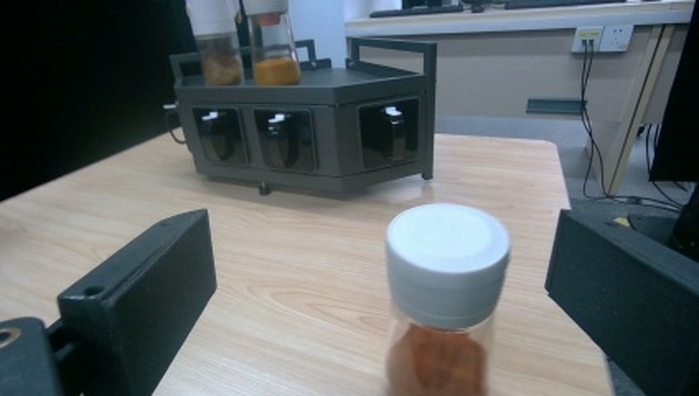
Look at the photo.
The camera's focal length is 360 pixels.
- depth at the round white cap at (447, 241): 0.185 metres.
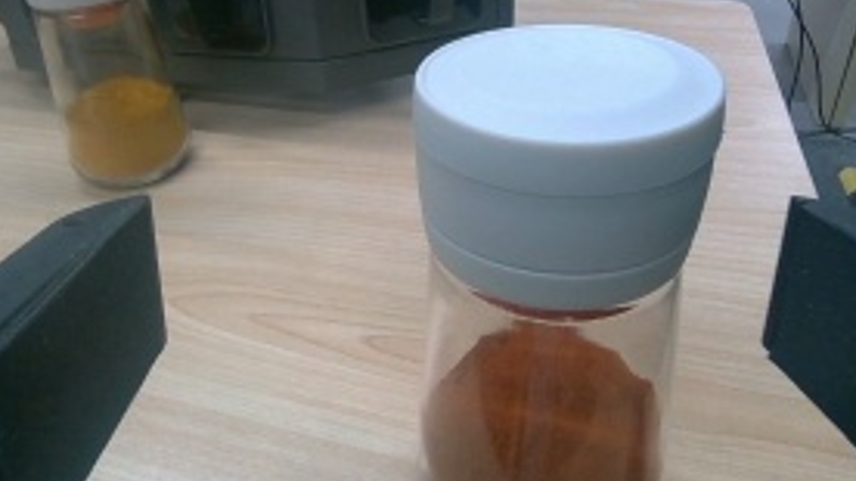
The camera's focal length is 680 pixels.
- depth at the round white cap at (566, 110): 0.134 metres.
